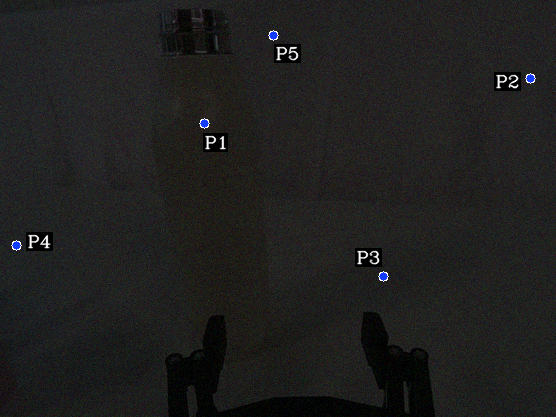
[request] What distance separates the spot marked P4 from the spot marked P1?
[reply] 39.7 cm
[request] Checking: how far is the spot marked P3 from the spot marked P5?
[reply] 38.6 cm
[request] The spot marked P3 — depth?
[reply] 33.8 cm
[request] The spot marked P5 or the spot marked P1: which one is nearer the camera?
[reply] the spot marked P1
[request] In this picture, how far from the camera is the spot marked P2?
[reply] 45.9 cm
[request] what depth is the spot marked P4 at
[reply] 43.4 cm
